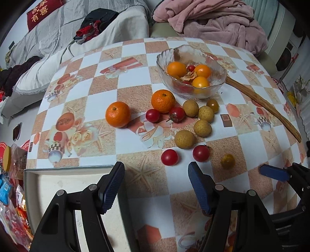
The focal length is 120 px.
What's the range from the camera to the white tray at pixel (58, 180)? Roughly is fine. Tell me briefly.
I'd estimate 14 cm.
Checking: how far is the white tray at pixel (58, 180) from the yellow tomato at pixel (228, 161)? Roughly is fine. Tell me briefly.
About 27 cm apart.
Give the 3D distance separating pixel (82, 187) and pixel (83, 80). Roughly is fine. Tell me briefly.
~24 cm
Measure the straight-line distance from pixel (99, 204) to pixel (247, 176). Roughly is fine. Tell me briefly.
roughly 20 cm
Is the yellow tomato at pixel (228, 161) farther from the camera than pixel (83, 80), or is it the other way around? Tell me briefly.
Pixel (83, 80) is more distant.
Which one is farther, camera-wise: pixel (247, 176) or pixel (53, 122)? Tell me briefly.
Pixel (53, 122) is deeper.
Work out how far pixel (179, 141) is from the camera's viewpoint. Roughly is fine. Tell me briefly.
About 15 cm.
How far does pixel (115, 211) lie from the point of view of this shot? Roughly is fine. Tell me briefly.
It's 13 cm away.
